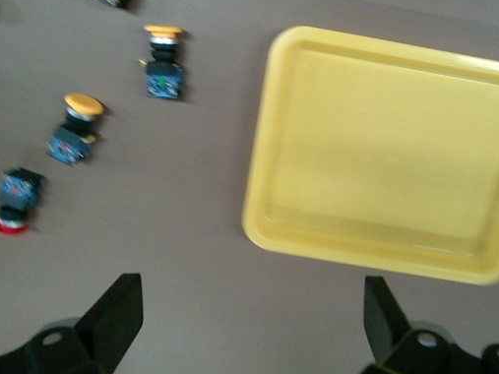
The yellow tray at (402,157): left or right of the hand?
Right.
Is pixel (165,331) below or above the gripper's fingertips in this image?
Below.
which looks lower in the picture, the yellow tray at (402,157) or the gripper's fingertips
The gripper's fingertips.
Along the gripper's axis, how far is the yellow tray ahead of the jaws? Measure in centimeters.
About 30.0 cm.
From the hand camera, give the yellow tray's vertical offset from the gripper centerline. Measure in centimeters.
1.2 cm up.
